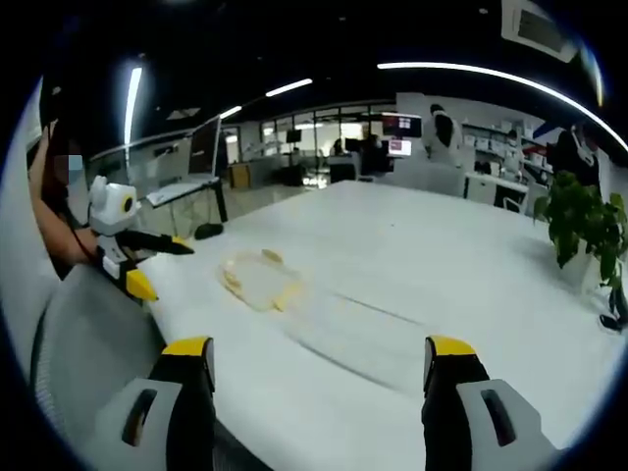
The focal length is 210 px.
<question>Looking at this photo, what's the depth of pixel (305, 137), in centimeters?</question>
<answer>523.5</answer>
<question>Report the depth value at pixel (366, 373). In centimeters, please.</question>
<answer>19.9</answer>
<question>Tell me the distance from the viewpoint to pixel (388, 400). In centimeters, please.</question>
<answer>16.4</answer>
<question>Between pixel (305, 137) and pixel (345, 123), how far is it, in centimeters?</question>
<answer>118.5</answer>
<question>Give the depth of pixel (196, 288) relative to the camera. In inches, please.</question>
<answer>13.7</answer>
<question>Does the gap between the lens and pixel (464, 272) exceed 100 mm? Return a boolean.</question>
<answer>true</answer>
